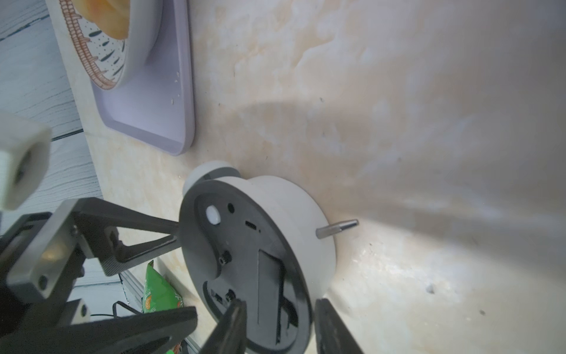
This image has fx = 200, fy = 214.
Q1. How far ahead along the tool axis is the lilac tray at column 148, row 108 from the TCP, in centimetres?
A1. 19.9 centimetres

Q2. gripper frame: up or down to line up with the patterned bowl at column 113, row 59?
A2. Up

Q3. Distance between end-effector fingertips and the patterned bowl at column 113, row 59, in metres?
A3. 0.293 metres

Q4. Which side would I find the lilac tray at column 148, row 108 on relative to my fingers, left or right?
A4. Left

